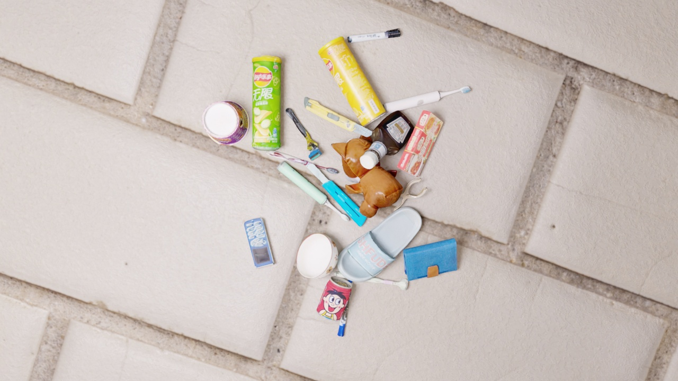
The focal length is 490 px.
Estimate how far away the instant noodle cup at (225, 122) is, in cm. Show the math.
Edge pixels: (202, 122), (249, 122)
Physical size parallel to the image plane ≈ 11.0 cm
Apparent size = 249 − 202 = 47 px
Depth = focal length × physical size ÷ apparent size = 490 × 11.0 ÷ 47 = 114.7 cm
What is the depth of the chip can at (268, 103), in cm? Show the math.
Edge pixels: (267, 56), (266, 151)
Physical size parallel to the image plane ≈ 22.9 cm
Apparent size = √((267 − 266)² + (151 − 56)²) = 95 px
Depth = focal length × physical size ÷ apparent size = 490 × 22.9 ÷ 95 = 118.1 cm
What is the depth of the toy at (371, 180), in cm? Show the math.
Edge pixels: (332, 143), (374, 215)
Physical size parallel to the image plane ≈ 20.1 cm
Apparent size = √((374 − 332)² + (215 − 143)²) = 83 px
Depth = focal length × physical size ÷ apparent size = 490 × 20.1 ÷ 83 = 118.7 cm
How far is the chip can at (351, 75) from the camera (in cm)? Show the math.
Edge pixels: (328, 42), (374, 121)
Physical size parallel to the image plane ≈ 22.0 cm
Apparent size = √((374 − 328)² + (121 − 42)²) = 91 px
Depth = focal length × physical size ÷ apparent size = 490 × 22.0 ÷ 91 = 118.5 cm
